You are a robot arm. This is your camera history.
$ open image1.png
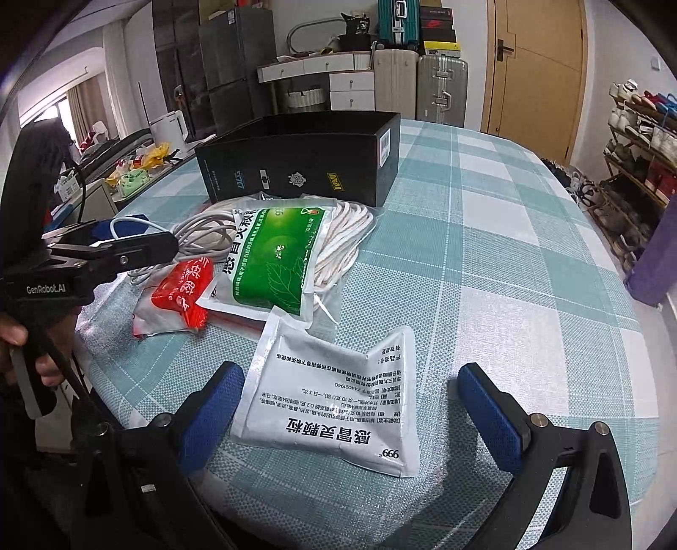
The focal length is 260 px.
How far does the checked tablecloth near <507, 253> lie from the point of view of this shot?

around 7.0 in

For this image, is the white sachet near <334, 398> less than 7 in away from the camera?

yes

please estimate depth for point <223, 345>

around 5.2 in

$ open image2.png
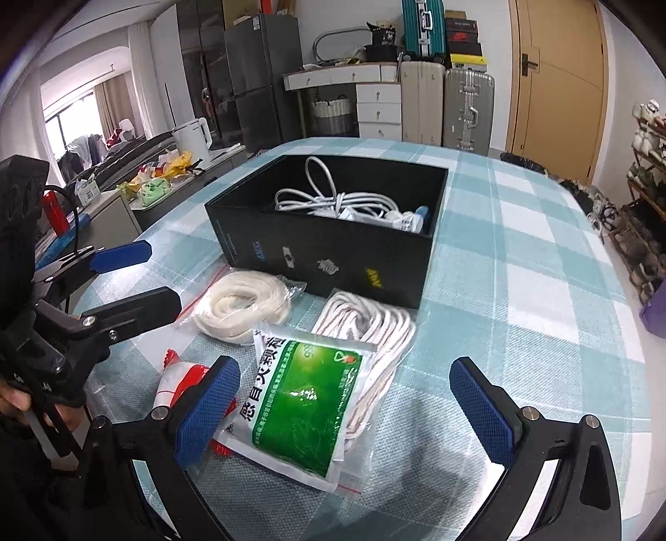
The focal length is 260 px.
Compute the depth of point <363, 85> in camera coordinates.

around 56.7 in

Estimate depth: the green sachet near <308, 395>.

around 4.3 in

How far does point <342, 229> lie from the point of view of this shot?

around 5.6 in

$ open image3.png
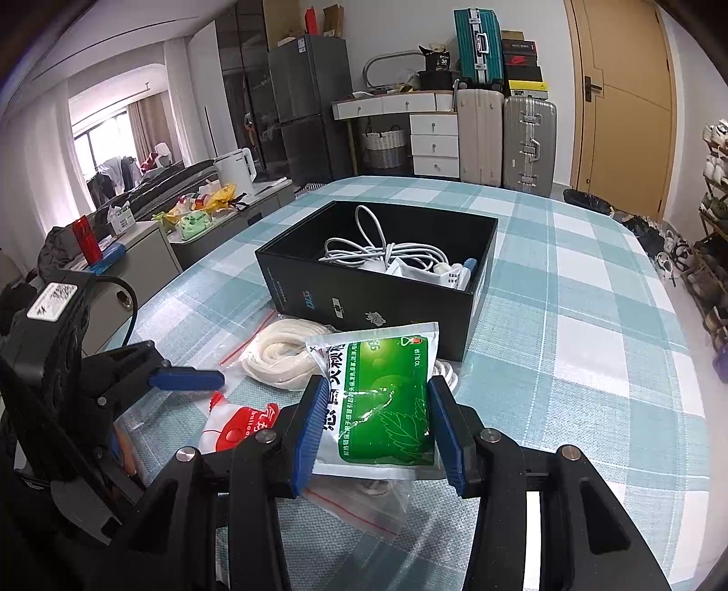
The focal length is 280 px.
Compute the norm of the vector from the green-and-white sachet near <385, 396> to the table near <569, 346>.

around 7.0 in

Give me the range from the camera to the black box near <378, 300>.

around 7.1 in

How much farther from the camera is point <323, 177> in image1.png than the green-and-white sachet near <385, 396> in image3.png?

2.6 in

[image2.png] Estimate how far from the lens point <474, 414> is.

around 3.2 in

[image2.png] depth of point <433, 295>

around 7.6 in

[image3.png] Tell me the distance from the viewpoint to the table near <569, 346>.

around 7.7 in

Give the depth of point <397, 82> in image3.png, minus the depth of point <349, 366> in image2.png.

55.9 in

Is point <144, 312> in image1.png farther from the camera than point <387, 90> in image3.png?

no

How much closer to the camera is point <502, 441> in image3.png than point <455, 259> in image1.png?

3.9 in

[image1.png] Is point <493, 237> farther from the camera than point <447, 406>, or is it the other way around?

point <493, 237>

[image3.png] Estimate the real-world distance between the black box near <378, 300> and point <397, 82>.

around 86.2 in

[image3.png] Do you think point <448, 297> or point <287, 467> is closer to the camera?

point <287, 467>

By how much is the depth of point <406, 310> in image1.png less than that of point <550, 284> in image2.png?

1.7 in

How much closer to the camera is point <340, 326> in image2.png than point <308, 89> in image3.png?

59.6 in

